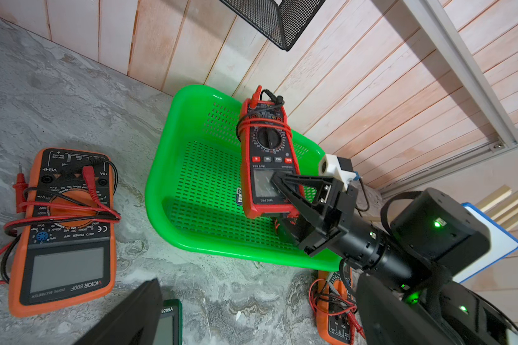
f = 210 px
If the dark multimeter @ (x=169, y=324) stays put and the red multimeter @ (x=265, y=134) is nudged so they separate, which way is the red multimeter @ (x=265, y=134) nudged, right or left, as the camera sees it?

right

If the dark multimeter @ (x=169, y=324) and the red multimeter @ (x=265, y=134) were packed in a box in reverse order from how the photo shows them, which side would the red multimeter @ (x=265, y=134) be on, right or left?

left

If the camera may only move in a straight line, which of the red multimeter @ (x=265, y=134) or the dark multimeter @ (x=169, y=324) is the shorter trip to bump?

the dark multimeter

